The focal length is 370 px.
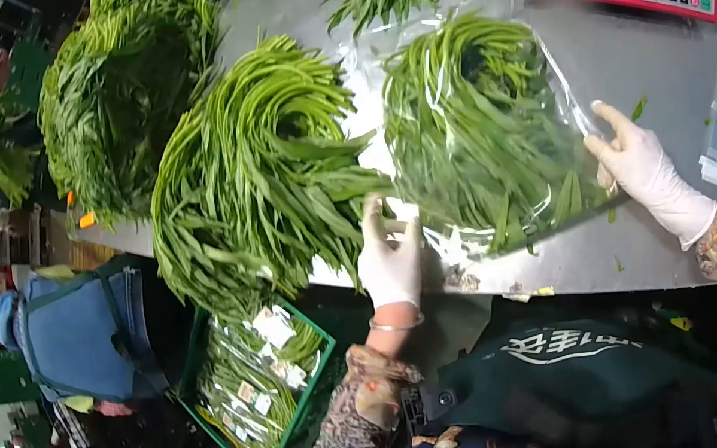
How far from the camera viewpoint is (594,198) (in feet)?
1.083

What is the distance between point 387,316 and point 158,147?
569 millimetres

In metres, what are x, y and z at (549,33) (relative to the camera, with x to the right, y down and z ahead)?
(0.242, -0.254, 0.389)

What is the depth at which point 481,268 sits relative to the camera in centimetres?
42.1

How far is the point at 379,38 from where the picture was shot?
0.497 meters

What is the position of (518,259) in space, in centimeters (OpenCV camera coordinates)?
(18.7, 4.4, 40.3)

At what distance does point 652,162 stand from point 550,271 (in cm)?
18.1

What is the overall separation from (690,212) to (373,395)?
367 mm

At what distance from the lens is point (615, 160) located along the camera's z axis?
0.942 ft

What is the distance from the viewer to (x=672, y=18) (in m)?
0.302

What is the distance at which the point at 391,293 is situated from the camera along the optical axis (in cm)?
39.4

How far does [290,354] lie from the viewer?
82.6 centimetres

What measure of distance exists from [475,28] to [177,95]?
591mm

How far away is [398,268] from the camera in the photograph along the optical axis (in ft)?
1.291

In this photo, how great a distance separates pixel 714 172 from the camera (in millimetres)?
289

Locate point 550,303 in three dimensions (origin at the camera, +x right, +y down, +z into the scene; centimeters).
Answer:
(38.4, 17.2, 66.9)
